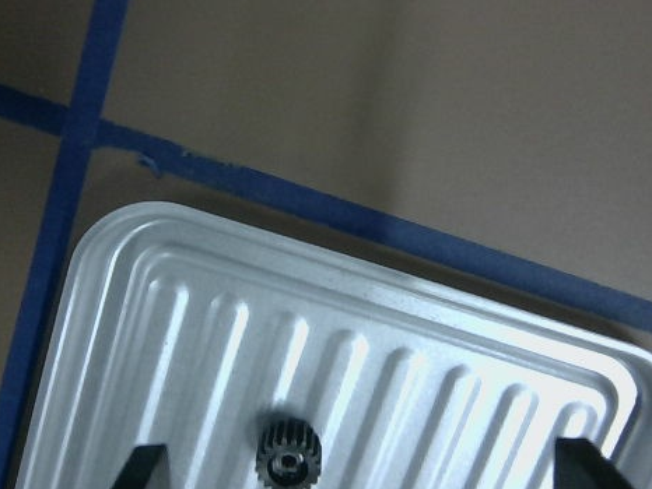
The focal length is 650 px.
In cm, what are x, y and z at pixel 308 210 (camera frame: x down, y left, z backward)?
(-1.1, 0.6, -20.5)

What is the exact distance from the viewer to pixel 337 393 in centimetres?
21.8

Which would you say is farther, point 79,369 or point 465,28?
point 79,369

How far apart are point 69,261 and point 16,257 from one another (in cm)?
1.7

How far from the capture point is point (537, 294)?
0.21m

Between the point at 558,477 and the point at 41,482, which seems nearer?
the point at 558,477

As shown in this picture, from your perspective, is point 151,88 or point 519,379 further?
point 519,379

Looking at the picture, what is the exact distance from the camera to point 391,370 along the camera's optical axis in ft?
0.71

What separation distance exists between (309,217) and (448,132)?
0.05 metres

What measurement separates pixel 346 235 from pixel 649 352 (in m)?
0.10

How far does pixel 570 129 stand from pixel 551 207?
25 mm

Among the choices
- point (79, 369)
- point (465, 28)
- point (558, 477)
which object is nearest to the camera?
point (558, 477)

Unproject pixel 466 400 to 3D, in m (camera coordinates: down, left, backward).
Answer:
(0.052, -0.047, -0.219)

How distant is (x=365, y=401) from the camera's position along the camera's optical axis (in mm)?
219

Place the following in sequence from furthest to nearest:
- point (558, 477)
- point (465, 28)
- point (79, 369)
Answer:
point (79, 369) > point (465, 28) > point (558, 477)

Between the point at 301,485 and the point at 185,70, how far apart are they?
0.14 m

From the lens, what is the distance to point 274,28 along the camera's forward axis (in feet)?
0.62

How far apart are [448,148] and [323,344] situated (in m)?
0.07

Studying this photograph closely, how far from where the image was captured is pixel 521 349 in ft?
0.71

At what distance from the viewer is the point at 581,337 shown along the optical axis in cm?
20.8

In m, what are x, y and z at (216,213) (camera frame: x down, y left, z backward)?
(-0.010, 0.035, -0.205)

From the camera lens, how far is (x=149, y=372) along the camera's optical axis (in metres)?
0.22

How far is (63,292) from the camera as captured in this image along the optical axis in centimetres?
20.3
